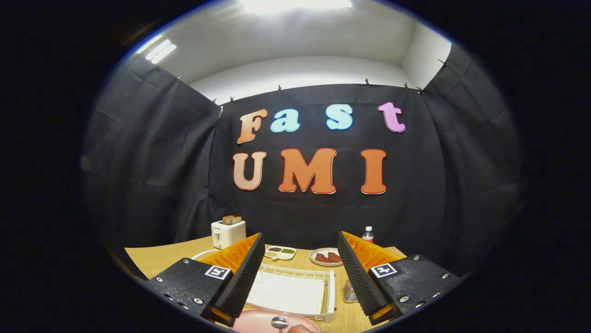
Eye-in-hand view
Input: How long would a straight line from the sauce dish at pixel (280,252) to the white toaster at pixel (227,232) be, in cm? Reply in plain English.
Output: Straight-line distance, the sauce dish at pixel (280,252) to the white toaster at pixel (227,232): 28.1 cm.
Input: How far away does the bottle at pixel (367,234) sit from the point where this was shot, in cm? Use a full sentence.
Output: Measured from the camera, the bottle at pixel (367,234) is 57.6 cm away.
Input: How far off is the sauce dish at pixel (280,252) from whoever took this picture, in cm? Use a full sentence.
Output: In this image, the depth of the sauce dish at pixel (280,252) is roughly 64.6 cm.
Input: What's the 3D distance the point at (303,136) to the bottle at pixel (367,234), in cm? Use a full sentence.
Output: A string stretched from the point at (303,136) to the bottle at pixel (367,234) would measure 74.9 cm.
